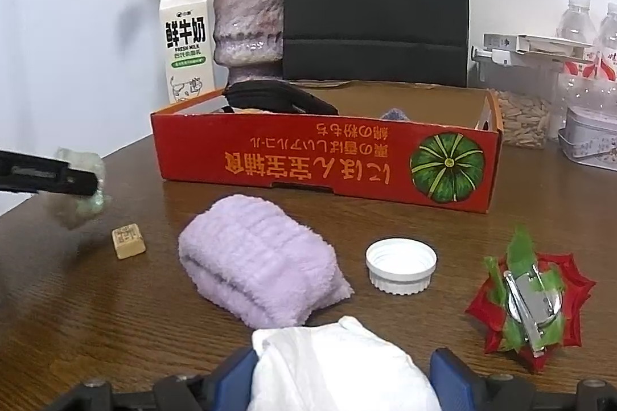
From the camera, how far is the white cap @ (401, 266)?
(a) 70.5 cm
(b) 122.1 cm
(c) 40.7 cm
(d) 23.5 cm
(d)
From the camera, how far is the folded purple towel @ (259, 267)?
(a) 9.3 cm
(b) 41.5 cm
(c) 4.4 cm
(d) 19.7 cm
(d)
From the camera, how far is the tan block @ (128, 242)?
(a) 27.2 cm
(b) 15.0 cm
(a)
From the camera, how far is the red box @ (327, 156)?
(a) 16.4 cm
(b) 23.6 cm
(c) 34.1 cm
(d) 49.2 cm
(c)
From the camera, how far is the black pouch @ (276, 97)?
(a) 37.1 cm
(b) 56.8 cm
(a)
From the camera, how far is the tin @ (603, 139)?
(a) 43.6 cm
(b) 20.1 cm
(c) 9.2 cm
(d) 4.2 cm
(a)
